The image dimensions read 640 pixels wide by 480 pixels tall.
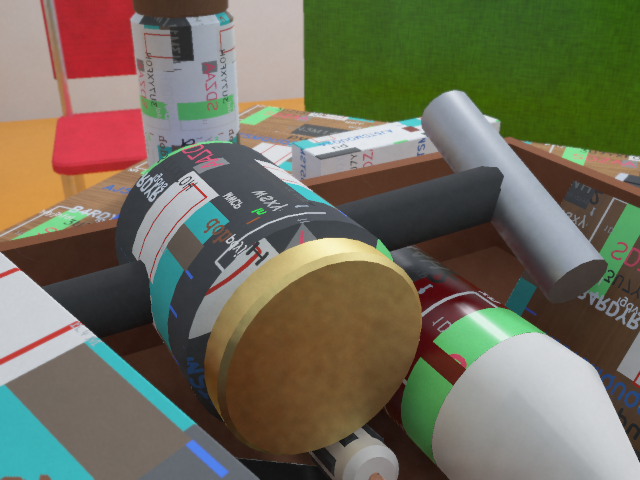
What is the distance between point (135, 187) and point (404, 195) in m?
0.111

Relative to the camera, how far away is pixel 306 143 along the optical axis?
530 millimetres

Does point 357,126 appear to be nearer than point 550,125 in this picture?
Yes

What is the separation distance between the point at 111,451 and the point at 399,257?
0.640 ft

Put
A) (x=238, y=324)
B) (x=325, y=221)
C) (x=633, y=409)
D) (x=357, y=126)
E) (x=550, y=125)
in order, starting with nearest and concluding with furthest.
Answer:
(x=238, y=324), (x=325, y=221), (x=633, y=409), (x=357, y=126), (x=550, y=125)

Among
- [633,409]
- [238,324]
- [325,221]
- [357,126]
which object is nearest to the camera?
[238,324]

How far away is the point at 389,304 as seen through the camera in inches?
8.95

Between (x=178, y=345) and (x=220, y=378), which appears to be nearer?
(x=220, y=378)

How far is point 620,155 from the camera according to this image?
623 mm

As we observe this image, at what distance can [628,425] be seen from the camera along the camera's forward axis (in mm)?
266

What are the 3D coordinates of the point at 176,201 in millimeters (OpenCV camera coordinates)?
(-54, -14, 255)

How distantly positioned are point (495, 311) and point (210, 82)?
1.035ft

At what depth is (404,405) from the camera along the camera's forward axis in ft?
0.858

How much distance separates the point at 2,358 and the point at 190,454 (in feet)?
0.151

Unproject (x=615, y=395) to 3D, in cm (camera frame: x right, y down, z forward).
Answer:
(11.8, 6.2, 27.3)

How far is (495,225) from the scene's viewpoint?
293 mm

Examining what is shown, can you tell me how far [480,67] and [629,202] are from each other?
47.5 centimetres

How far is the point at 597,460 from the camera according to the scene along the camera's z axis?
0.217 m

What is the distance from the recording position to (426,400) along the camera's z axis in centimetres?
25.0

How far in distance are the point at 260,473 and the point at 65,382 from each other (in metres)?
0.148

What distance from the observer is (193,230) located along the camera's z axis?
23.6 cm

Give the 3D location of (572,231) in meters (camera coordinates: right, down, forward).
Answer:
(0.100, -0.003, 0.269)

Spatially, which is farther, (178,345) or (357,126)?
(357,126)
